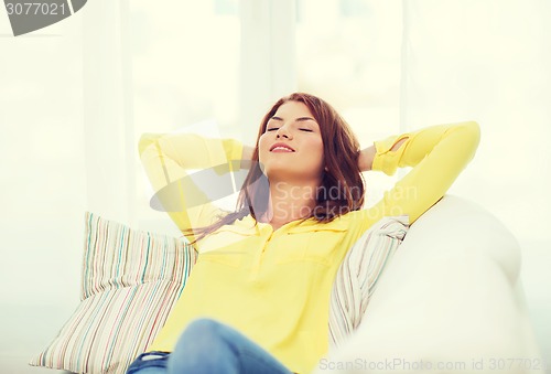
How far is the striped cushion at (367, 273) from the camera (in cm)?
459.0
